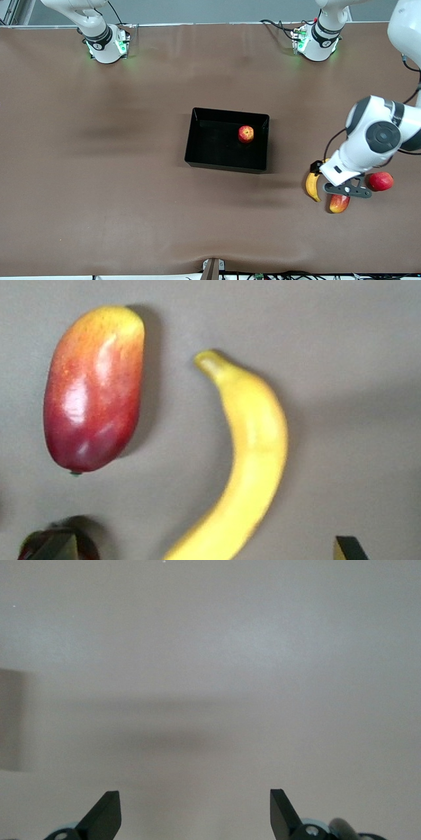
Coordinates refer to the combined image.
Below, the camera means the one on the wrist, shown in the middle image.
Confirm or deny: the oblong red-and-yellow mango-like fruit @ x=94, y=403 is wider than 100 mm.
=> no
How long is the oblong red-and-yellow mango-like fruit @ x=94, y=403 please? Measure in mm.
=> 115
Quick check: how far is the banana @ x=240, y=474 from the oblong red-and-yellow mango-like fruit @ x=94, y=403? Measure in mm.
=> 109
